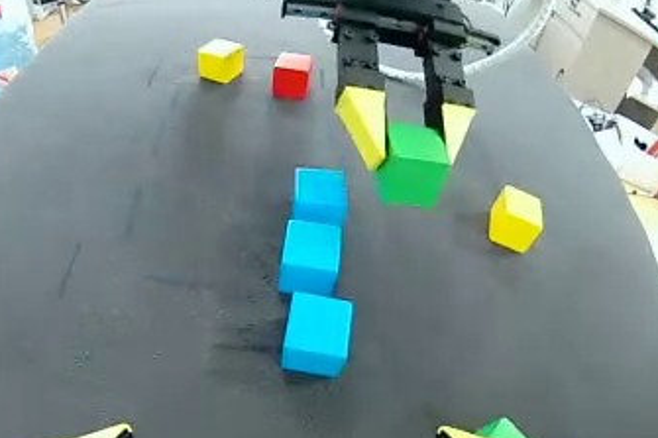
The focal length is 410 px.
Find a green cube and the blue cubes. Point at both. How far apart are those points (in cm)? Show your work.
Green cube: pixel (415, 173), depth ~ 18.6 cm
Blue cubes: pixel (311, 256), depth ~ 21.6 cm
Gap across the image ~ 6.2 cm
Depth gap = 21.6 - 18.6 = 3.0 cm
Distance = sqrt(gap across the image**2 + depth gap**2) = sqrt(6.2**2 + 3.0**2) = 6.9 cm
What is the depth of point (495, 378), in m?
0.22
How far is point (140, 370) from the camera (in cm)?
20.7
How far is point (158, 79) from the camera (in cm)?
34.8
